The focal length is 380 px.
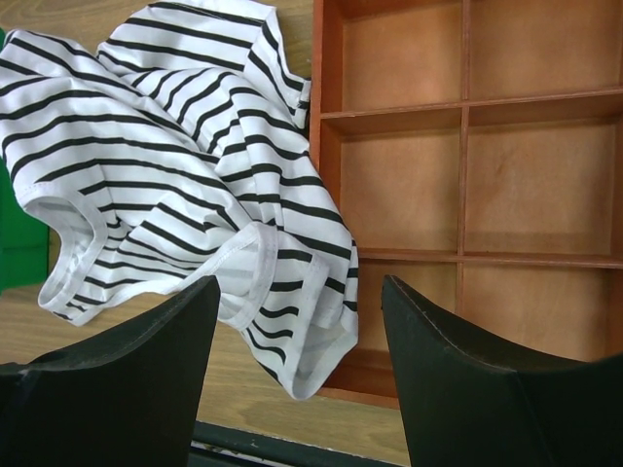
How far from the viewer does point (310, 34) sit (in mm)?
287

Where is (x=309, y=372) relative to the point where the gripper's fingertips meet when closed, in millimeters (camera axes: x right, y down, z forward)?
(3, 61, 76)

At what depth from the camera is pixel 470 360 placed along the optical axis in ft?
0.227

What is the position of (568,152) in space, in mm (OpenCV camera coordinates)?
(152, -50, 226)

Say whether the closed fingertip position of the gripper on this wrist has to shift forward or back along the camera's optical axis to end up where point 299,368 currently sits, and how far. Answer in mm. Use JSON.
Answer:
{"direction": "forward", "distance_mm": 73}

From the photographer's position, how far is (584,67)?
8.76 inches

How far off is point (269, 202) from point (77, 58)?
21.1 cm

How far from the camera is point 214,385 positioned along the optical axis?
320 millimetres

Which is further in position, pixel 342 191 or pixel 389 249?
pixel 342 191

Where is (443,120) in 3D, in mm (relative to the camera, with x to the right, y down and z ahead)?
(78, -70, 229)

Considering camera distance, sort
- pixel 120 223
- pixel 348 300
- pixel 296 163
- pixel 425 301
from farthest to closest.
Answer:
pixel 120 223, pixel 296 163, pixel 348 300, pixel 425 301

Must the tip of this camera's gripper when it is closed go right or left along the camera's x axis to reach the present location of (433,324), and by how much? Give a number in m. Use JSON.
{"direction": "right", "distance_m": 0.036}

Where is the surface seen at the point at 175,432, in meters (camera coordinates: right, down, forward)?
(-0.038, 0.054, 0.103)

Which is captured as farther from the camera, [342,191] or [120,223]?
[120,223]

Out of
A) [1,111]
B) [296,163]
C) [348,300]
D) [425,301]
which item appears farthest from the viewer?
[1,111]

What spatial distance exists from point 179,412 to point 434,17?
27.0cm

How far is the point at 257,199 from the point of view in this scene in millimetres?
252

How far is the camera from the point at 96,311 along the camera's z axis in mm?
354

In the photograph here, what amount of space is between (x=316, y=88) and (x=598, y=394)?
22.4cm

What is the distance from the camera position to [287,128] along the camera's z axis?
0.245 m

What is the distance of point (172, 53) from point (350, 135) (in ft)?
0.590

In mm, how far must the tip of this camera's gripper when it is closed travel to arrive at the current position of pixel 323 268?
53

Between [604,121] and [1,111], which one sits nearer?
[604,121]

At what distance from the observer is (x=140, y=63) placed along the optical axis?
314mm

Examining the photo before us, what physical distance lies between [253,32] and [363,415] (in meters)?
0.305

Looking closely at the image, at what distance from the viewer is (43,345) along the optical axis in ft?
1.293

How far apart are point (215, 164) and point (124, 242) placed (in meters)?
0.116
